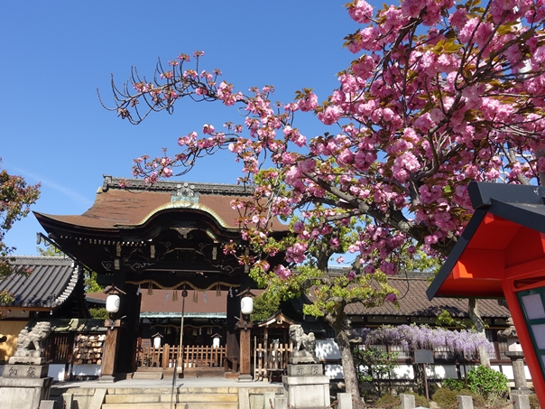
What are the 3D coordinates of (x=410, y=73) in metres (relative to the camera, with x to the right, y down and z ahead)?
(1.66, -1.57, 4.89)

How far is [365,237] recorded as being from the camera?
7598 mm

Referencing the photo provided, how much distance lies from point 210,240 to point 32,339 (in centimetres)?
555

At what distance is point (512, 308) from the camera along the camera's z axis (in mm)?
3759

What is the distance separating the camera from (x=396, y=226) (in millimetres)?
5370

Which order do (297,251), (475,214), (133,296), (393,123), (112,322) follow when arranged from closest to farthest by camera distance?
(475,214)
(393,123)
(297,251)
(112,322)
(133,296)

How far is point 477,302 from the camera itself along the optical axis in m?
18.5

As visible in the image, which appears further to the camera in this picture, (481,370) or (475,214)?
(481,370)

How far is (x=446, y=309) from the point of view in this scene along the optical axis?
18404 mm

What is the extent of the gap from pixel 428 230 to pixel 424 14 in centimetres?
240

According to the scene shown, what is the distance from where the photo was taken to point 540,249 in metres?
3.31

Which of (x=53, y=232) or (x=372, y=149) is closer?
(x=372, y=149)

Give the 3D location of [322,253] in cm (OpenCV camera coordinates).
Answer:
(164, 159, 1323)

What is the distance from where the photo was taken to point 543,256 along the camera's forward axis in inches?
128

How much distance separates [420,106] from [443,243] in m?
1.83

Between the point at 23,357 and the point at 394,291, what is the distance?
930cm

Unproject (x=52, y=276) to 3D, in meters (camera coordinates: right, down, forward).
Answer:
(-8.88, 2.92, 16.23)

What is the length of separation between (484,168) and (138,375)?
1184 centimetres

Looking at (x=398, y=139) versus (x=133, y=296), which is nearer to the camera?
(x=398, y=139)

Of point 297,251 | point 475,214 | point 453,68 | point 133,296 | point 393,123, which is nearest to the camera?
point 475,214

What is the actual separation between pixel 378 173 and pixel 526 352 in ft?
12.1

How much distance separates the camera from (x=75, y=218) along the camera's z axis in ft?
43.9

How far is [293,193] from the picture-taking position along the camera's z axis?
7.45 metres
